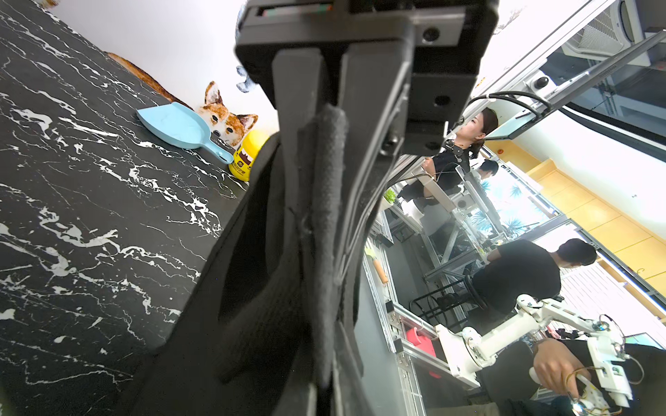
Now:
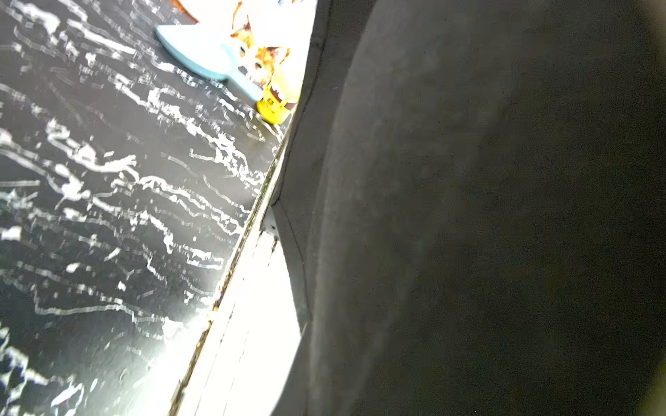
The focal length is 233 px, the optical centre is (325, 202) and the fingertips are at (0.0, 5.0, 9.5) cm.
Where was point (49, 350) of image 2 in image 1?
out of view
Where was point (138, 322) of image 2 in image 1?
[118, 382]
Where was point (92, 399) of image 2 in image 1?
out of view
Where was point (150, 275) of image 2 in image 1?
[130, 337]
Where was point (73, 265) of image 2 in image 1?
[60, 337]
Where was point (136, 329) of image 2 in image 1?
[116, 389]
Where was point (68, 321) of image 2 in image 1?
[55, 389]
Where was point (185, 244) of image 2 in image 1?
[162, 305]
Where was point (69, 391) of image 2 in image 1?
out of view
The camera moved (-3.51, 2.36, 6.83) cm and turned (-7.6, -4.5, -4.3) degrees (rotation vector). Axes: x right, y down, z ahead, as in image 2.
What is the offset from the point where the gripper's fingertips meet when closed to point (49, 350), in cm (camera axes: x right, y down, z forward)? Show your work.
Match in image 1: out of view, so can't triangulate
Depth by eye ≈ 18.9 cm
Right of the camera ≈ -22.5 cm
Down from the camera ≈ 11.3 cm
Offset = (right, down, depth) − fingertips = (-22.5, 11.3, 18.9) − (0.0, 5.0, 9.5) = (-22.5, 6.3, 9.4) cm
Between the fingers? no
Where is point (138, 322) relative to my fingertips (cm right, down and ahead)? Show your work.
Match in image 1: (118, 382)
Lens distortion: small
With the camera's turn undone = (118, 382) rotated by (7.6, 4.5, 4.3) degrees = (153, 315)
Parallax in x = 153 − 138 = 15 px
Pixels from centre = 153 − 325 = -172 px
Depth = (focal length × move right − pixels from centre × move ahead) ÷ parallax = (233 × (-3.51) − (-172) × 6.83) ÷ 15 = (-817.83 − (-1174.76)) ÷ 15 = 356.93 ÷ 15 = 23.8 cm
Right of the camera ≈ -19.1 cm
Down from the camera ≈ 11.4 cm
Offset = (right, down, depth) − fingertips = (-19.1, 11.4, 23.8) − (0.0, 5.0, 9.5) = (-19.1, 6.4, 14.3) cm
Between the fingers? no
